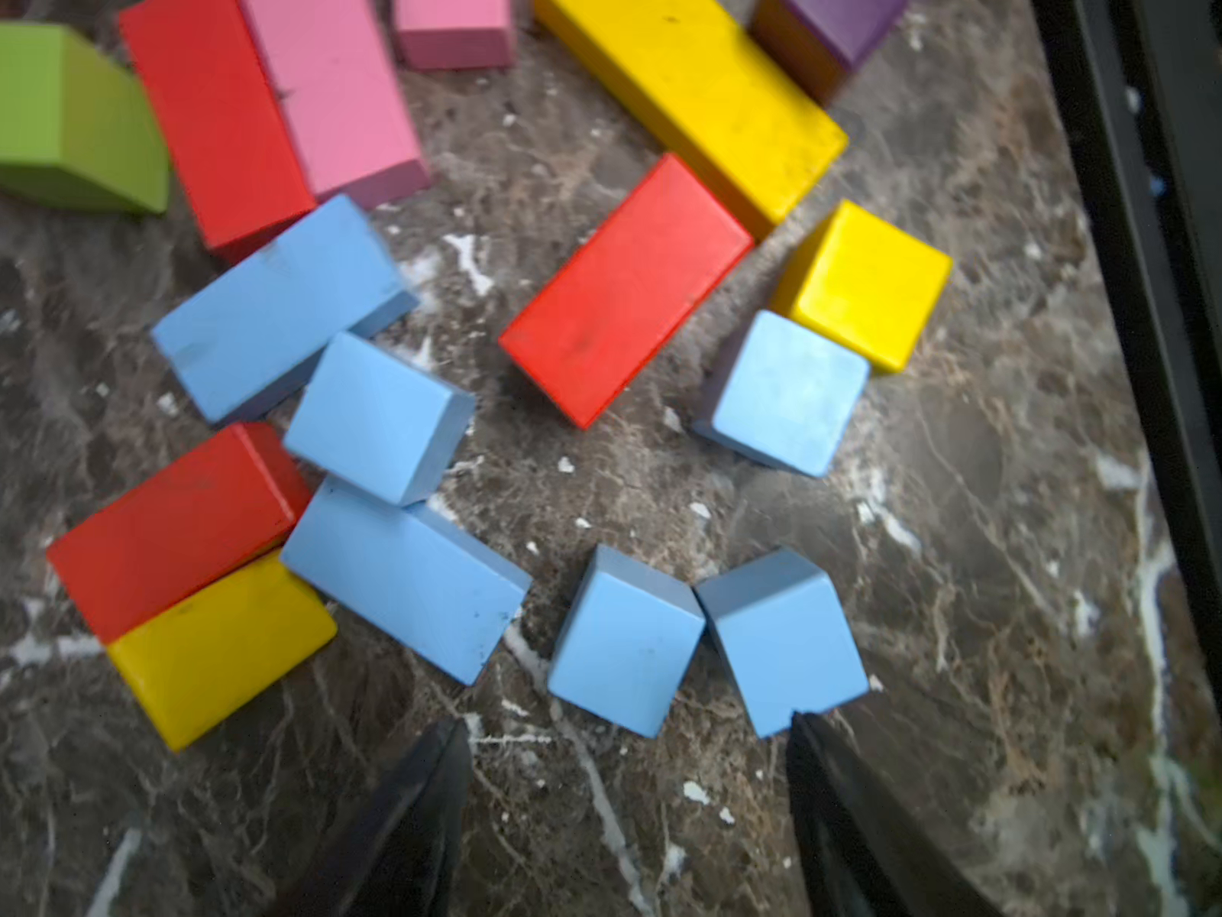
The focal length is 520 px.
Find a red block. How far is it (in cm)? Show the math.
Position in the image: (609, 310)
Edges: (540, 386), (714, 196)
Span in the image = sqrt((714 - 540)**2 + (386 - 196)**2) = 258 px
True span ~ 5.8 cm
Distance = focal length * true span / span in the image = 520 * 5.8 / 258 = 11.7 cm
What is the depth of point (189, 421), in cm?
14.8
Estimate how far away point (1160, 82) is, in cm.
15.1
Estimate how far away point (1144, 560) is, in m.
0.156
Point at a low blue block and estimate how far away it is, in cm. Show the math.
Position in the image: (243, 338)
Edges: (183, 386), (384, 245)
Span in the image = sqrt((384 - 183)**2 + (386 - 245)**2) = 246 px
True span ~ 6.2 cm
Distance = focal length * true span / span in the image = 520 * 6.2 / 246 = 13.1 cm
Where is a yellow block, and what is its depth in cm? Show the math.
Position in the image: (197, 660)
Edges: (193, 596), (257, 694)
Span in the image = sqrt((257 - 193)**2 + (694 - 596)**2) = 117 px
True span ~ 2.9 cm
Distance = focal length * true span / span in the image = 520 * 2.9 / 117 = 12.9 cm
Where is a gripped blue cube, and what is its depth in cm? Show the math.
Position in the image: (772, 606)
Edges: (727, 662), (843, 613)
Span in the image = sqrt((843 - 727)**2 + (662 - 613)**2) = 126 px
True span ~ 3.0 cm
Distance = focal length * true span / span in the image = 520 * 3.0 / 126 = 12.4 cm
